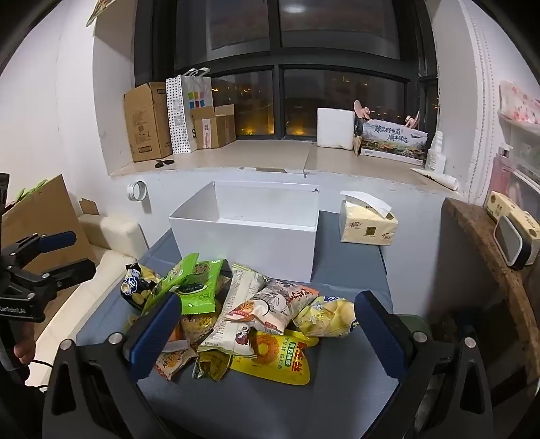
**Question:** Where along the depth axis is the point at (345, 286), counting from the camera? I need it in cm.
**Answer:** Approx. 36.7 cm

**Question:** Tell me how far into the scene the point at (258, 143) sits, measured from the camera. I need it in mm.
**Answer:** Approx. 940 mm

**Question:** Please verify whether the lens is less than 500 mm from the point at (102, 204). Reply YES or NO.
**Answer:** NO

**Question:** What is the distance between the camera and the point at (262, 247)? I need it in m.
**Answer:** Approx. 0.357 m

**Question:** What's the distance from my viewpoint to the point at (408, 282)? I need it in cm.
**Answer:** Approx. 66.0 cm

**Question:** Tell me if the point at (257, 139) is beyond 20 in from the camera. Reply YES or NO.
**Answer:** YES

